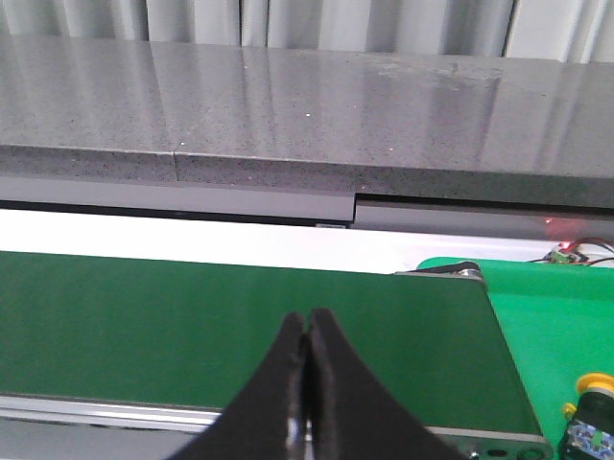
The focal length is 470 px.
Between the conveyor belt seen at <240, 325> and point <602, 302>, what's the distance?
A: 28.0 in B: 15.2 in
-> B
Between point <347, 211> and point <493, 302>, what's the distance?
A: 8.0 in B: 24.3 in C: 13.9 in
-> A
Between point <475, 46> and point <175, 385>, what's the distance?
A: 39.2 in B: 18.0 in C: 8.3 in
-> A
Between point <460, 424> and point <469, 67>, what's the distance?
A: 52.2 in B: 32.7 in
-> B
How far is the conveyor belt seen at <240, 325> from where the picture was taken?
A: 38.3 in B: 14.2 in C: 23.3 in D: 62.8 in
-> B
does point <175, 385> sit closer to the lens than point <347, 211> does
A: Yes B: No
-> A
